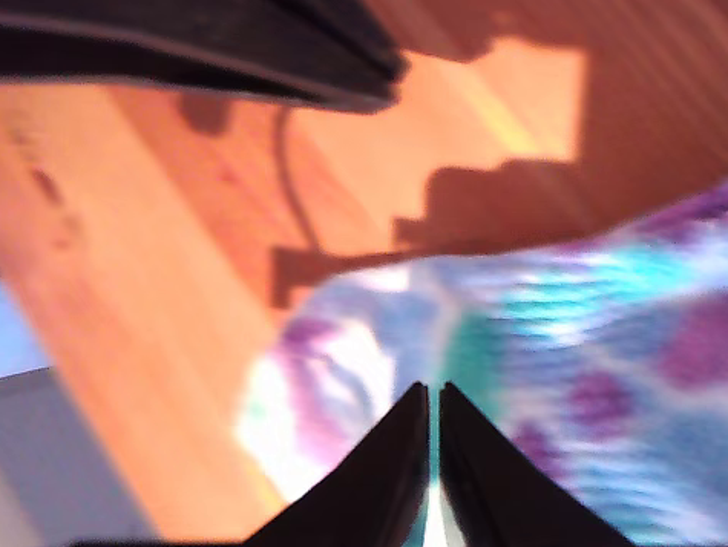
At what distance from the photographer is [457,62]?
0.171m

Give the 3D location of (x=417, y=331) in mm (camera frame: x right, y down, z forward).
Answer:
(14, 16, 187)

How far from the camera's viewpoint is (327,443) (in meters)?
0.208

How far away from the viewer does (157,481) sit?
24.8 cm

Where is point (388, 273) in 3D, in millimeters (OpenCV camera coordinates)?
(7, 0, 189)

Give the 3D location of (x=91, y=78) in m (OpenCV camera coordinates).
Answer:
(-0.039, -0.028, 0.105)

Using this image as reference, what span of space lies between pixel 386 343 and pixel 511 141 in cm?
6.5

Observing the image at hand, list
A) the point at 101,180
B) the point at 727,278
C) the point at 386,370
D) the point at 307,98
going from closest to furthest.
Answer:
the point at 307,98 < the point at 727,278 < the point at 386,370 < the point at 101,180

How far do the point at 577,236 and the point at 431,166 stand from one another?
0.137 ft

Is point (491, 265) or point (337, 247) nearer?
point (491, 265)

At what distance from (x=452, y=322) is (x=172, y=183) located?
0.102 metres

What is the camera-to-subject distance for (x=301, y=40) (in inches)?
3.87

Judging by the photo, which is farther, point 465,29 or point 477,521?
point 465,29

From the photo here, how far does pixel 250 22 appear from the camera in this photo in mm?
94

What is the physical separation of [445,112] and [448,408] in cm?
8.6

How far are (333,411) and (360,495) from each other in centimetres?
11.6

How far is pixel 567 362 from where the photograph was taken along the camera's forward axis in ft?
0.543

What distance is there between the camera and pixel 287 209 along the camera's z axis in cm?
20.3

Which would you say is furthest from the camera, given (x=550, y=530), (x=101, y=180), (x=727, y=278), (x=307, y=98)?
(x=101, y=180)

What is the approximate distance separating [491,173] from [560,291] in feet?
0.111

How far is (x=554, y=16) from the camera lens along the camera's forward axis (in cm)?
15.7

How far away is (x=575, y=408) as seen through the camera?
0.540 ft
